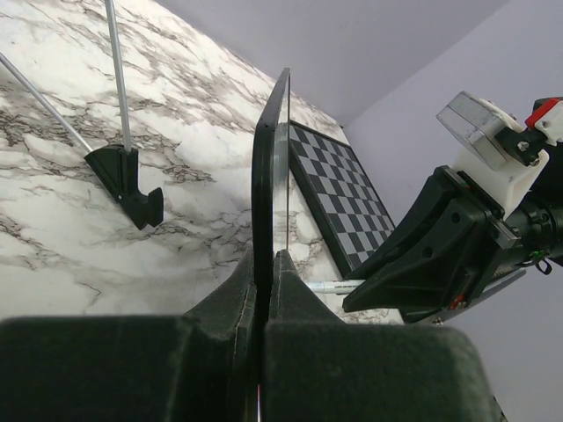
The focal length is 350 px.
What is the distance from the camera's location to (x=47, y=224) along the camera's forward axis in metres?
0.232

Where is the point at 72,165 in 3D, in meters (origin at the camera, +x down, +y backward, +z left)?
(-0.039, -0.269, 0.167)

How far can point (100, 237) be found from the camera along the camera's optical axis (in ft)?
0.839

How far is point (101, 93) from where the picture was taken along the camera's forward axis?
0.333 meters

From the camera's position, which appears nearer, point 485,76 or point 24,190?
point 24,190

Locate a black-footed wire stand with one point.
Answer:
[127, 179]

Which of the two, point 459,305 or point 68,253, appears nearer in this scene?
point 68,253

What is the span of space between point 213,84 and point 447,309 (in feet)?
1.419

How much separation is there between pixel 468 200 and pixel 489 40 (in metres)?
0.761

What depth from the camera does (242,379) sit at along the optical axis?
6.3 cm

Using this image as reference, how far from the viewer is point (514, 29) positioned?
29.76 inches

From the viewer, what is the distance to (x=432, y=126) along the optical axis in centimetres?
84.4

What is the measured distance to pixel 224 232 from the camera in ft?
1.198

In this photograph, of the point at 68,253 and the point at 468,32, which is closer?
the point at 68,253

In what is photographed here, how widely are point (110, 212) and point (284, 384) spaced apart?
0.922ft

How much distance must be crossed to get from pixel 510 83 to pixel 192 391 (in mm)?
926

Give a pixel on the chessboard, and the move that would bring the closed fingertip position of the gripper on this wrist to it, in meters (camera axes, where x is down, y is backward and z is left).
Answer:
(339,202), offset (-0.040, -0.440, -0.101)

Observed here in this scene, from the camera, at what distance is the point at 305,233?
0.495 metres

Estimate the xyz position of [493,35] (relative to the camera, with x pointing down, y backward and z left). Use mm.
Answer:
(-412, -781, -480)
